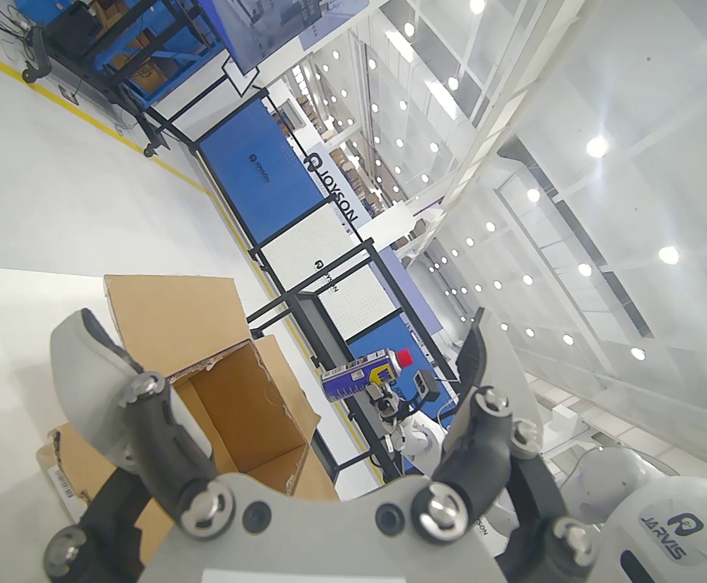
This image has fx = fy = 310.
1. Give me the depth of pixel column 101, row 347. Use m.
~0.079 m
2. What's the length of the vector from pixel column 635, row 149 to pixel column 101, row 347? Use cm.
~548.2 cm
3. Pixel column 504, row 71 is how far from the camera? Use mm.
~4071 mm
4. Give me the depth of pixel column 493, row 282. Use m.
~6.664 m
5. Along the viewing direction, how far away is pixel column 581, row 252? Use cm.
~506.7 cm
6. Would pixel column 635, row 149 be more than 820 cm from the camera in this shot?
No
